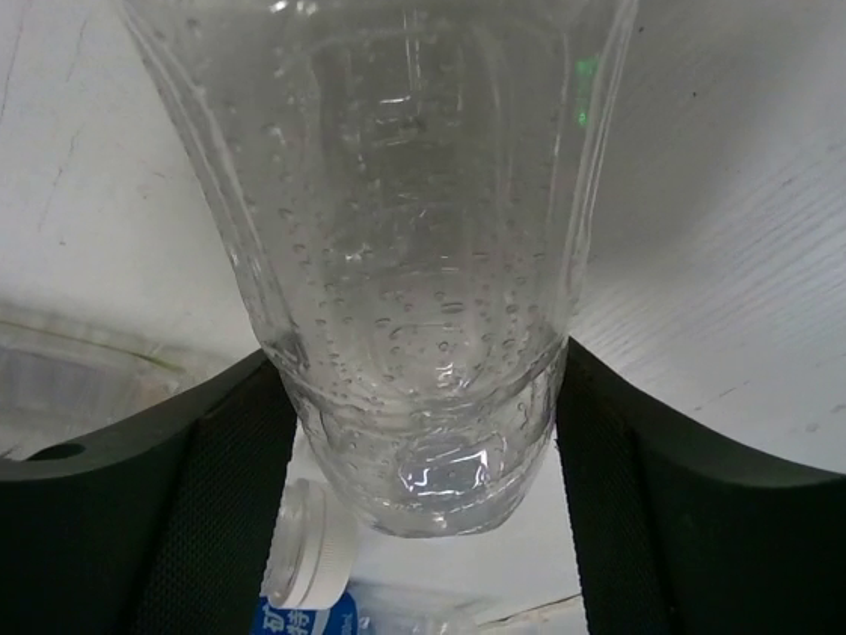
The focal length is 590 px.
(1) what is distance of the white cap located at x=306, y=545 to the camera
Roughly is fine.
Solution: 0.19 m
(2) How far is the white cap located at x=306, y=545 displaced sideways from the gripper fingers? Roughly is fine.
Solution: 0.04 m to the left
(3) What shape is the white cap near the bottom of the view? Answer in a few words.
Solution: Round, like a short cylinder
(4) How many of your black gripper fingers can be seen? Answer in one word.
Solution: Two
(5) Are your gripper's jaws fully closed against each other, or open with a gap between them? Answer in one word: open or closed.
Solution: Open
